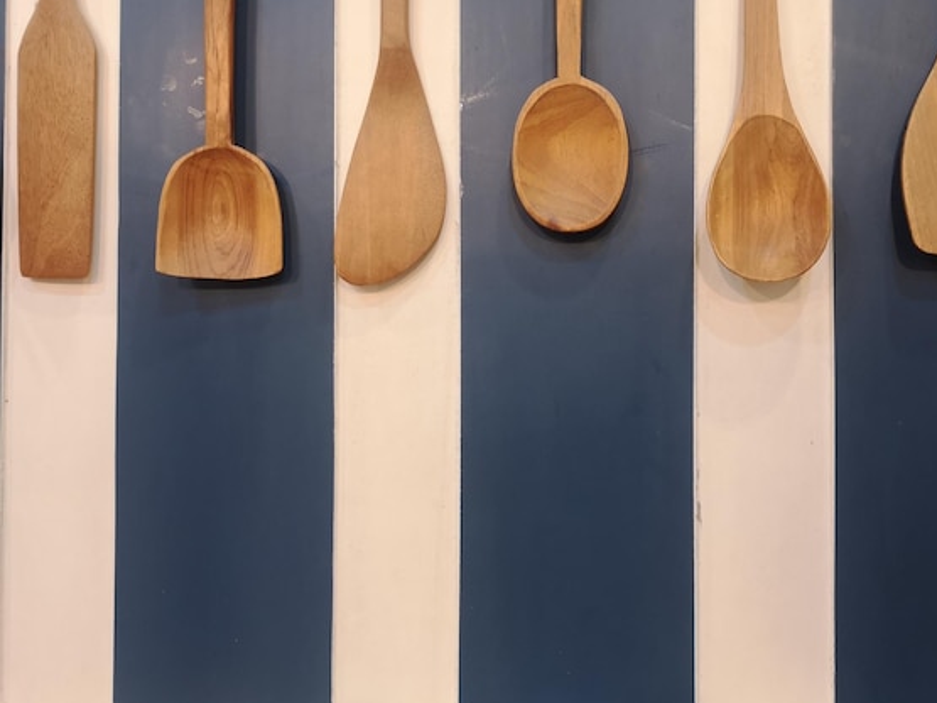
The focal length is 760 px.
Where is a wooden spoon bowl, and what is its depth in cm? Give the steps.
Pixel: (769, 201)
Edges: (767, 115), (770, 279)
Apparent size = sqrt((770 - 767)**2 + (279 - 115)**2) = 164 px
Physical size ~ 8.9 cm
Distance = focal length * physical size / apparent size = 760 * 8.9 / 164 = 41.2 cm
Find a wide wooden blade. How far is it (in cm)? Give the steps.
Pixel: (390, 179)
Edges: (377, 283), (409, 49)
Apparent size = sqrt((409 - 377)**2 + (283 - 49)**2) = 236 px
Physical size ~ 13.0 cm
Distance = focal length * physical size / apparent size = 760 * 13.0 / 236 = 41.9 cm
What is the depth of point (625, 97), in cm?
41.9
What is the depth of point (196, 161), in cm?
42.3
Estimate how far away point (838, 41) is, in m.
0.417
